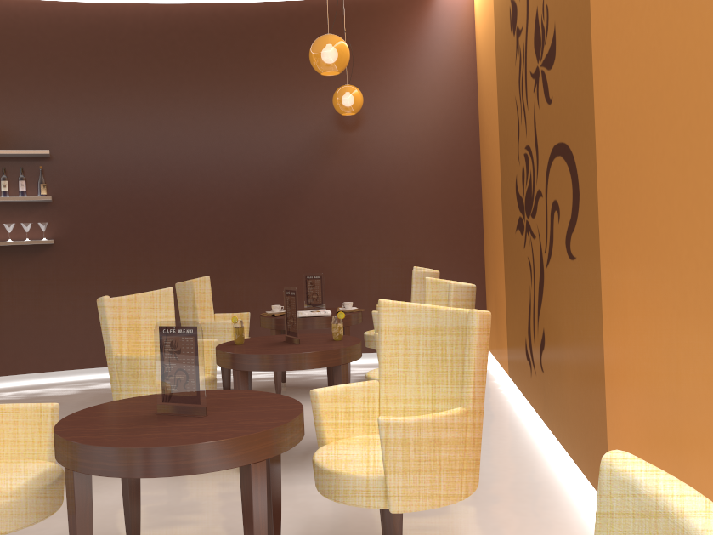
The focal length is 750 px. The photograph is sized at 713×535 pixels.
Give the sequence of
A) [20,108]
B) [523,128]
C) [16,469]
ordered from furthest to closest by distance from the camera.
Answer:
[20,108] > [523,128] > [16,469]

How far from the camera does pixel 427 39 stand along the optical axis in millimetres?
7759

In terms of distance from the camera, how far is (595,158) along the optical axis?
320 centimetres

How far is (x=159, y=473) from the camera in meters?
2.26

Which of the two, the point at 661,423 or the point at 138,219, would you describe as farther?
the point at 138,219

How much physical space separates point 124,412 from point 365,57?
5.79 m

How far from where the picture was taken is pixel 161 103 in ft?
25.1

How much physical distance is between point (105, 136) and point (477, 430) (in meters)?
5.98

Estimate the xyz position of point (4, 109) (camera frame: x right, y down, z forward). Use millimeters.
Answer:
(-3446, -1548, 7220)

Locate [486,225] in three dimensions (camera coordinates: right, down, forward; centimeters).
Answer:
(128, -41, 750)

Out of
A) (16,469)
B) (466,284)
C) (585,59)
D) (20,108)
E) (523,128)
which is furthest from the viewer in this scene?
(20,108)

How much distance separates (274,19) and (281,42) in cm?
26

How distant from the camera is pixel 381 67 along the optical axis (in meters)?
7.79

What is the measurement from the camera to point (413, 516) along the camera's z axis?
349 centimetres

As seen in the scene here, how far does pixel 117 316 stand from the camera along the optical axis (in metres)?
4.67

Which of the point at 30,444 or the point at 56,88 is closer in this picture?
the point at 30,444

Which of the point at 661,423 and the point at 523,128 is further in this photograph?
the point at 523,128

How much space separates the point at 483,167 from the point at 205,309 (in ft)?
10.0

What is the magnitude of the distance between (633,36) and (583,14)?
2.42 feet

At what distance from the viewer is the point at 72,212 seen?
24.5ft

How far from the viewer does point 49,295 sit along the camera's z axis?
7405 millimetres

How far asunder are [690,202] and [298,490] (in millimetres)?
2516

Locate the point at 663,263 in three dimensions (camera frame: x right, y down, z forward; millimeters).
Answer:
(972, -14, 2430)
